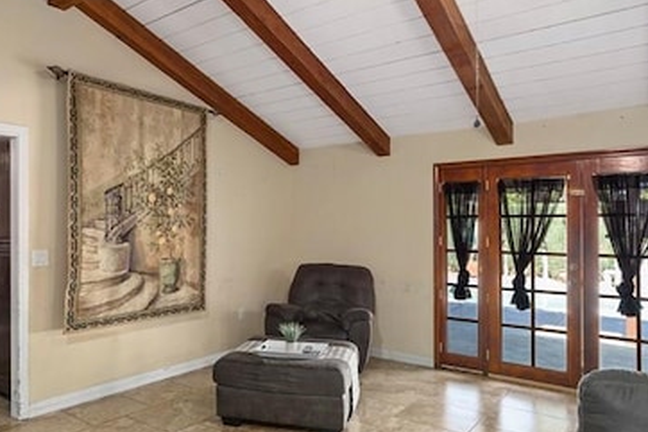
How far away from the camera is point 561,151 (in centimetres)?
468

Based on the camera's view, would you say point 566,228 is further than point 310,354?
Yes

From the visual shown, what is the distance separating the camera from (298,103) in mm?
4977

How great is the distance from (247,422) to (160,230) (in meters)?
1.87

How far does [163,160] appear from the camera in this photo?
4.36 m

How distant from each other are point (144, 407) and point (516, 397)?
3080mm

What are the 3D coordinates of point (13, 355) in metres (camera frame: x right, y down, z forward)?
(-2.33, 1.05, 3.41)

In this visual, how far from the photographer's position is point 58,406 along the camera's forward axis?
3.56 meters

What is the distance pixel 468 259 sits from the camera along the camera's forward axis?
16.8 feet

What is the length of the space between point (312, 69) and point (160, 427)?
3.04 metres

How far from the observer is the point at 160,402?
381 centimetres

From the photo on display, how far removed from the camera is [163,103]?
4356 millimetres

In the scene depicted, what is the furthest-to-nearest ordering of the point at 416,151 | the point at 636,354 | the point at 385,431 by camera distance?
the point at 416,151, the point at 636,354, the point at 385,431

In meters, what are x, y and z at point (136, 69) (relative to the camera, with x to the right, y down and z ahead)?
(-1.68, -1.31, 4.23)

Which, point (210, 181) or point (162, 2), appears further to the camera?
point (210, 181)

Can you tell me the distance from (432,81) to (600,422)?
124 inches

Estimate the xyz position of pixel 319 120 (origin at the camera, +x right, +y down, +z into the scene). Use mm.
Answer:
(-82, -1005, 5283)

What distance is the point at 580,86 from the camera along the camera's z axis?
4207 millimetres

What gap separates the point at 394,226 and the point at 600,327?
2.01 meters

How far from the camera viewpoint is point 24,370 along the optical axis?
3.37 m

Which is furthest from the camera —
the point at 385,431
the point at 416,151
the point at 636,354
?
the point at 416,151

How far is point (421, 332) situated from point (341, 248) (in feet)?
4.14

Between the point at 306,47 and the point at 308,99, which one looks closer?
the point at 306,47
